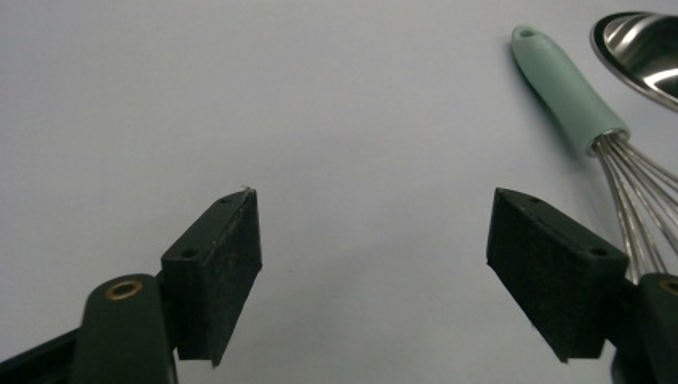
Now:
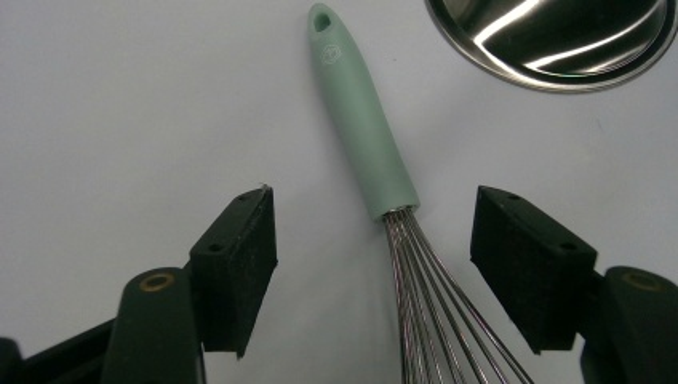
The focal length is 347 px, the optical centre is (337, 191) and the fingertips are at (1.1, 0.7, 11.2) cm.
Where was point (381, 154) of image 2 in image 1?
[586, 95]
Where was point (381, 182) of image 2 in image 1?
[590, 113]
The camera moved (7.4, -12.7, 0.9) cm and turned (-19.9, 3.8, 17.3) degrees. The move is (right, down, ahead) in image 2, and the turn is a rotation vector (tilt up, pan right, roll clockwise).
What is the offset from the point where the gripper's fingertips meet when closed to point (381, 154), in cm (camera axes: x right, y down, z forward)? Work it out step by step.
In image 1: (586, 95)
Lens distortion: small
Without the rotation = (586, 95) rotated by (19.9, -3.8, -17.3) degrees = (537, -131)
Shift in y = -131 − 154 = -285 px
Pixels from centre = -131 − 191 = -322 px
Depth = (focal length × move down − pixels from centre × move ahead) ÷ shift = (347 × (-12.7) − (-322) × 0.9) ÷ (-285) = (-4406.9 − (-289.8)) ÷ (-285) = -4117.1 ÷ (-285) = 14.4 cm
Right of the camera = (x − centre x) × depth ÷ focal length = (381 − 337) × 14.4 ÷ 347 = 1.8 cm
Down from the camera = (y − centre y) × depth ÷ focal length = (154 − 191) × 14.4 ÷ 347 = -1.5 cm
Offset = (right, down, depth) − fingertips = (1.8, -1.5, 14.4) − (1.1, 0.7, 11.2) = (0.7, -2.2, 3.2) cm
Would the fingertips close on that exact spot? no
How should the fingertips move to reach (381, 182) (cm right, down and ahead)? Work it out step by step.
In image 1: (590, 113)
Lens distortion: small
Without the rotation = (590, 113) rotated by (19.9, -3.8, -17.3) degrees = (543, -107)
Shift in y = -107 − 182 = -289 px
Pixels from centre = -107 − 191 = -298 px
Depth = (focal length × move down − pixels from centre × move ahead) ÷ shift = (347 × (-12.7) − (-298) × 0.9) ÷ (-289) = (-4406.9 − (-268.2)) ÷ (-289) = -4138.7 ÷ (-289) = 14.3 cm
Right of the camera = (x − centre x) × depth ÷ focal length = (381 − 337) × 14.3 ÷ 347 = 1.8 cm
Down from the camera = (y − centre y) × depth ÷ focal length = (182 − 191) × 14.3 ÷ 347 = -0.4 cm
Offset = (right, down, depth) − fingertips = (1.8, -0.4, 14.3) − (1.1, 0.7, 11.2) = (0.7, -1.1, 3.1) cm
Would the fingertips close on that exact spot? no
